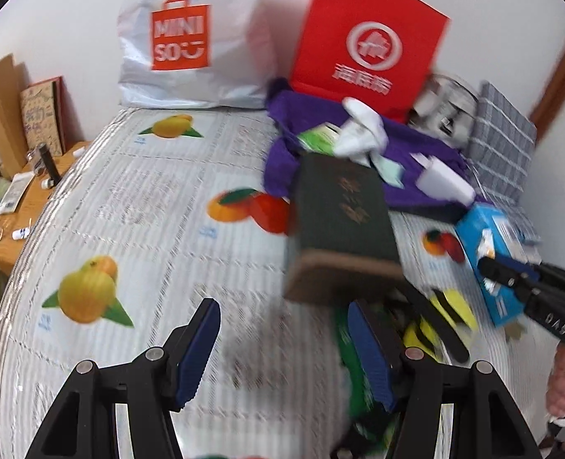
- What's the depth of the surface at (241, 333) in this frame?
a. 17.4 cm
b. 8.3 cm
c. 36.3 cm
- a
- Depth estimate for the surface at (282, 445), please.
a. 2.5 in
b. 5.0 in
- b
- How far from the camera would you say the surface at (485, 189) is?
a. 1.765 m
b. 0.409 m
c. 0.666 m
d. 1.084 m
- b
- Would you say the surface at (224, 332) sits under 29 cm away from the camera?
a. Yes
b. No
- a
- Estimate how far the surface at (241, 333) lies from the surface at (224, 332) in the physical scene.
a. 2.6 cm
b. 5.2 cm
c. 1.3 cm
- c
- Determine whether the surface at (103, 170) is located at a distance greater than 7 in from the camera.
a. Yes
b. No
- a
